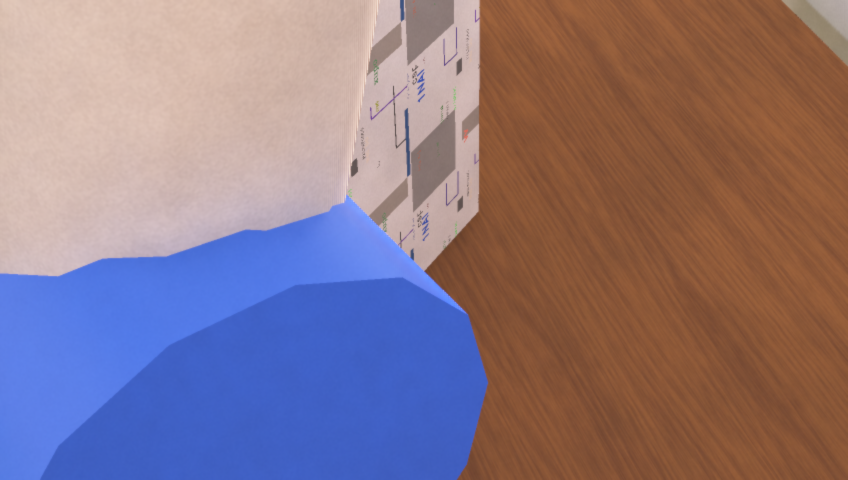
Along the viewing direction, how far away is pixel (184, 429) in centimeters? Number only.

23.1

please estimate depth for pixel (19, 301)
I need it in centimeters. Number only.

23.5

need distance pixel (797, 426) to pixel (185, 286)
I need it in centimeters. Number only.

31.7

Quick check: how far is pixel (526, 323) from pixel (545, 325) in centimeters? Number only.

0.7

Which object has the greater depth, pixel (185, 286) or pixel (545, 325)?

pixel (545, 325)

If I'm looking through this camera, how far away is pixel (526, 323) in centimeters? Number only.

52.7

